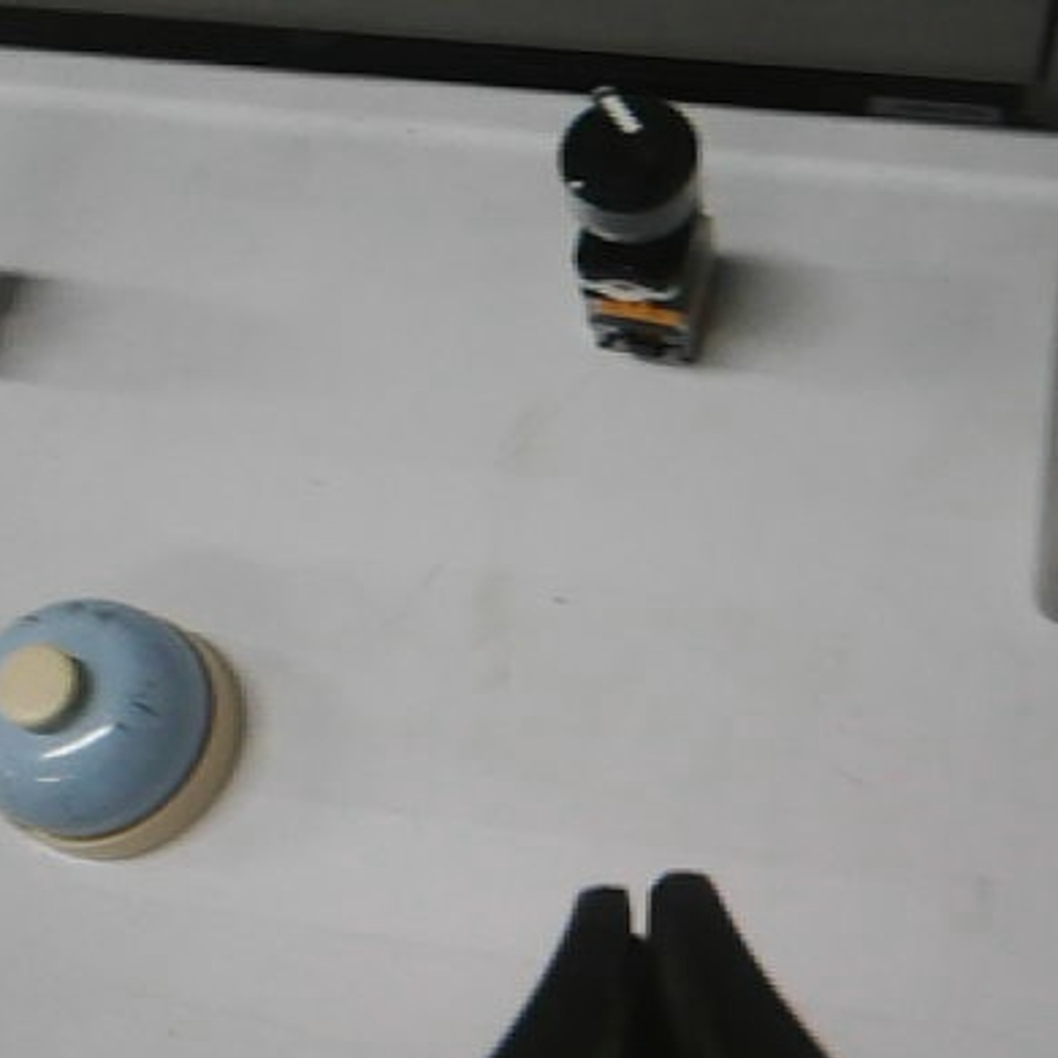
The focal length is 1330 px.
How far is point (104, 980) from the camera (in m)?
0.32
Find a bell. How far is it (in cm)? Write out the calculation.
Pixel: (88, 722)
Opposite edges: (42, 842), (154, 616)
Apparent size = √((154 - 42)² + (842 - 616)²) = 252 px
Real size ≈ 6.0 cm
Depth = focal length · real size / apparent size = 1330 · 6.0 / 252 = 31.7 cm
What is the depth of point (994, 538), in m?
0.34
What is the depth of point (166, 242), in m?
0.41
